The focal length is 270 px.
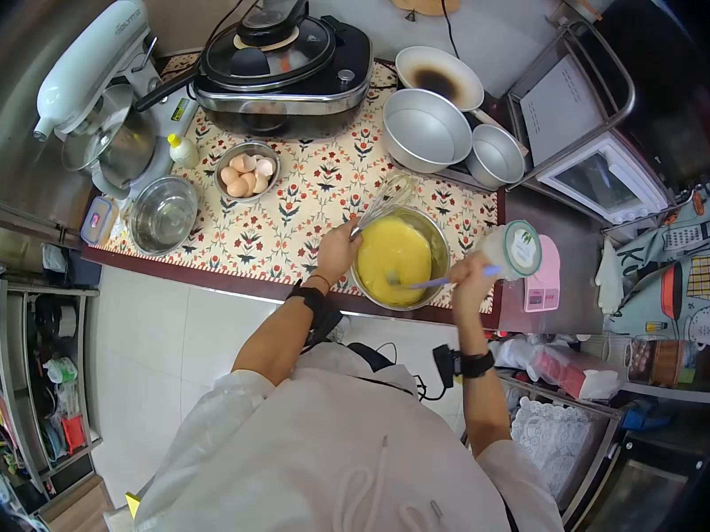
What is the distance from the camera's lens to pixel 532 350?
41.94 inches

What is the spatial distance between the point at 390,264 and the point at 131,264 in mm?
638

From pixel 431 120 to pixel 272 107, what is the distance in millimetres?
398

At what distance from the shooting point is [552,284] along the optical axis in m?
0.65

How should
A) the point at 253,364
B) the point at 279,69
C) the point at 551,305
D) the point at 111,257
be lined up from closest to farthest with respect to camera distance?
the point at 253,364 < the point at 279,69 < the point at 111,257 < the point at 551,305

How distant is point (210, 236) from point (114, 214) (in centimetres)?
32.0

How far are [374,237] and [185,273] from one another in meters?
0.44

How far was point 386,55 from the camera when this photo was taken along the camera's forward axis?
69.4 cm

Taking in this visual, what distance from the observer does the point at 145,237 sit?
0.49 meters

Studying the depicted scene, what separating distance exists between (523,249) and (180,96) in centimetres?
95.0

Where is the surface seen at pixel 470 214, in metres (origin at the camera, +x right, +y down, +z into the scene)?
(0.301, -0.132, 0.654)

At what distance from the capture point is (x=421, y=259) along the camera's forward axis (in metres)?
0.60

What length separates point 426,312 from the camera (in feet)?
1.93

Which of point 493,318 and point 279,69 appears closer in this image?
point 279,69

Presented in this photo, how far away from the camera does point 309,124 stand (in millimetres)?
603

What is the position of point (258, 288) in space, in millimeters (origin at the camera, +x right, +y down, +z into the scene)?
(-210, 48, 567)

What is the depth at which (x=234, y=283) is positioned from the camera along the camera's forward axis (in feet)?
1.83

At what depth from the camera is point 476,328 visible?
368mm

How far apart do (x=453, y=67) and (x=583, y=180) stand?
58.9 cm

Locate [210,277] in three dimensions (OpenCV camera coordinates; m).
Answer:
(-0.320, 0.027, 0.547)

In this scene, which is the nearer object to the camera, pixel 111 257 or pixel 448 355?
pixel 448 355

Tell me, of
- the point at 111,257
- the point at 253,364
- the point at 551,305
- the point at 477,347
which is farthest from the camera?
the point at 551,305
